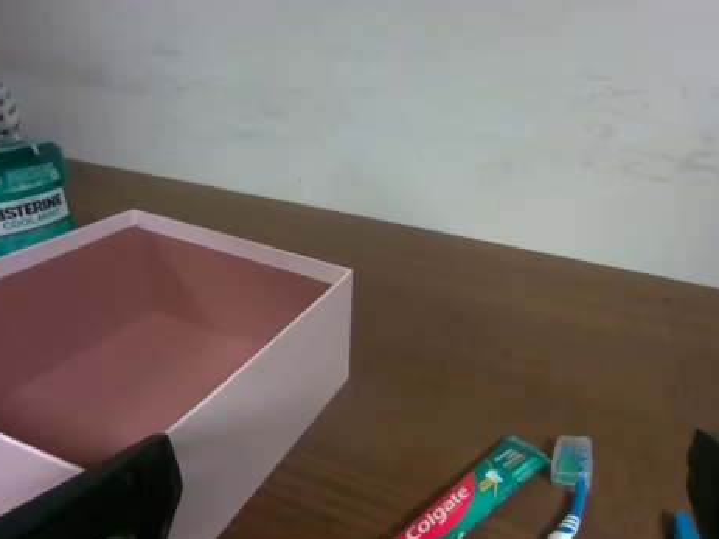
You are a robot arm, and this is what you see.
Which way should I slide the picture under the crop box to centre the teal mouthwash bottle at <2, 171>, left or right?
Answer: right
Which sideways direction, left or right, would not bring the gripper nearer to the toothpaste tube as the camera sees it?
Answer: left
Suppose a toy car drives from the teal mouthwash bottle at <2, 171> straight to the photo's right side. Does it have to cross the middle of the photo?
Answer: yes
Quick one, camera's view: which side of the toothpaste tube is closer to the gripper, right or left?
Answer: left
